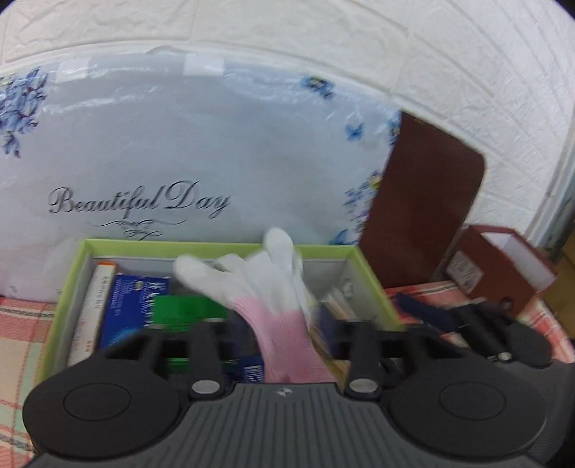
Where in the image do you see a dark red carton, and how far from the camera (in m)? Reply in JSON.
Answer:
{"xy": [503, 270], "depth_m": 0.325}

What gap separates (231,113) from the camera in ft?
0.602

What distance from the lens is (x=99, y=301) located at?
18.0 centimetres

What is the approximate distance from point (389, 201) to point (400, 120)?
0.310 feet

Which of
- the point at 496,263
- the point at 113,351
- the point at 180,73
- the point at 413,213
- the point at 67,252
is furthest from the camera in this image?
the point at 496,263

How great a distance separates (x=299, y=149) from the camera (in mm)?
218

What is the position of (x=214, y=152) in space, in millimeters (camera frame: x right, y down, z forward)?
(-55, -72, 198)

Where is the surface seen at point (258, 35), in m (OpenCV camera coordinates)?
(-0.021, -0.169, 0.167)

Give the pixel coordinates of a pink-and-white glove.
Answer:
[273, 288]

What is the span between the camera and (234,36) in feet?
0.535

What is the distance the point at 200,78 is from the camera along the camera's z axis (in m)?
0.160

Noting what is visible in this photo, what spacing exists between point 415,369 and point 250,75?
203 mm

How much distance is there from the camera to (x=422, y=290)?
0.385 meters

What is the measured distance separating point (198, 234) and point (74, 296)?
0.127 metres

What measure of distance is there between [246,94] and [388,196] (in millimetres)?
187

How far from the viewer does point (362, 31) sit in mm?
182

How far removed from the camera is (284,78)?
0.179 meters

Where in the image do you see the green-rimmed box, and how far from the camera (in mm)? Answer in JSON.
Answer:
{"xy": [216, 246], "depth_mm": 237}

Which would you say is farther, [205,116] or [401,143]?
[401,143]

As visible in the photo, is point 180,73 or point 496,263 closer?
point 180,73

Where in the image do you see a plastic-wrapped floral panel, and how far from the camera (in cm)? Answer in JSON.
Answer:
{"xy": [201, 151], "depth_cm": 19.4}
